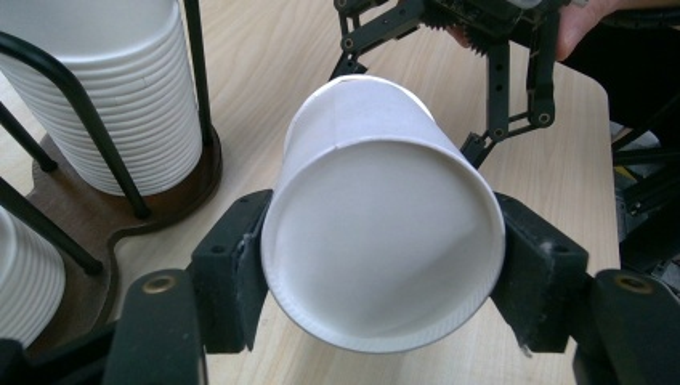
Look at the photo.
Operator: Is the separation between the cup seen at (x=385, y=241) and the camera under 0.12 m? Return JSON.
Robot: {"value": true}
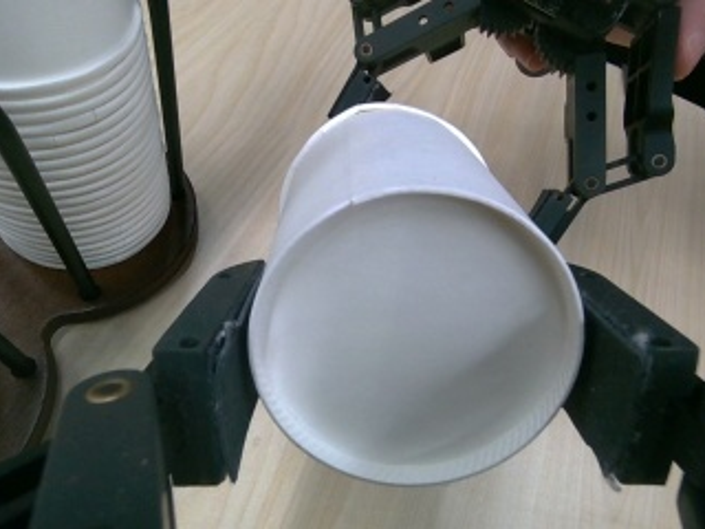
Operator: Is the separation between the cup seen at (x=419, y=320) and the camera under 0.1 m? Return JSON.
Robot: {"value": true}
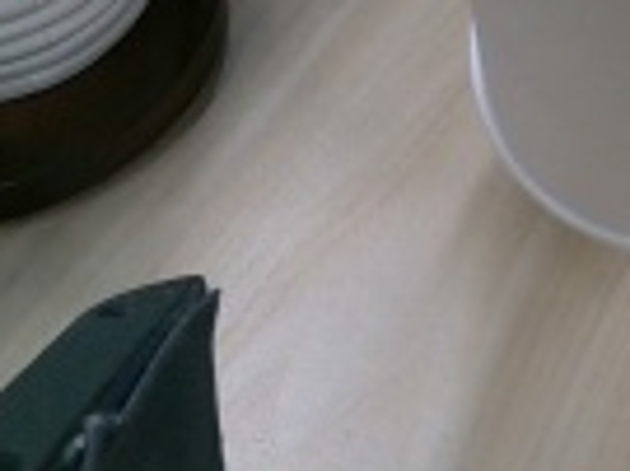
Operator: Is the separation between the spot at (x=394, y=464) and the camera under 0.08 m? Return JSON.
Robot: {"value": false}
